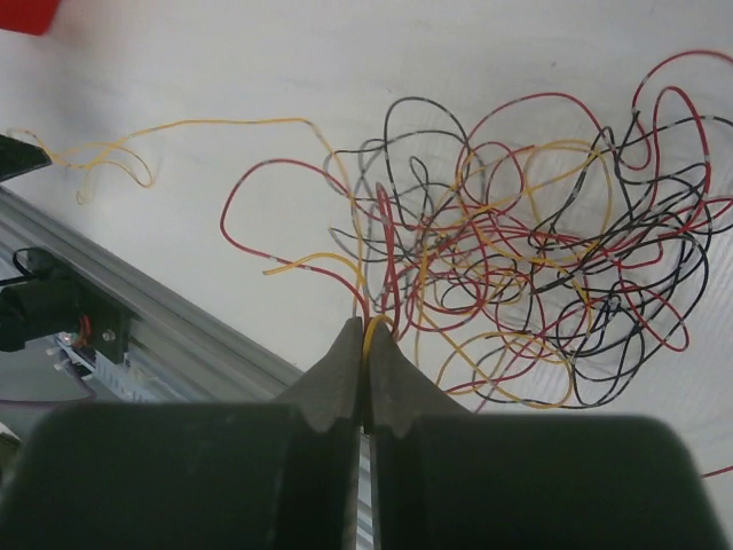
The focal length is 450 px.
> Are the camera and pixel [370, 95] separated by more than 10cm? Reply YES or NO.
YES
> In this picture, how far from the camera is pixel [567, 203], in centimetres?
roughly 26.7cm
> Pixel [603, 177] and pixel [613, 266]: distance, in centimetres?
roughly 5.2cm
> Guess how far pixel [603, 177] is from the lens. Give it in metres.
roughly 0.257m
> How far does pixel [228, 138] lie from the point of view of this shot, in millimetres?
roughly 378mm
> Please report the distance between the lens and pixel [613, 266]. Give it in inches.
roughly 10.3in
